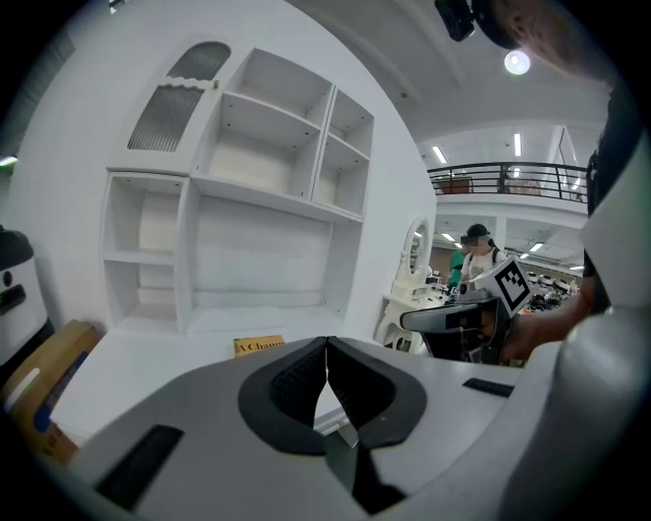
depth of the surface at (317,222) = 0.864 m
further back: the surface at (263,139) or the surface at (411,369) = the surface at (263,139)
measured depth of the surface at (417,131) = 3.333 m
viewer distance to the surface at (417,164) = 1.415 m
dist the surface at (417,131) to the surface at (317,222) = 5.204 m
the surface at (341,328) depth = 0.705 m
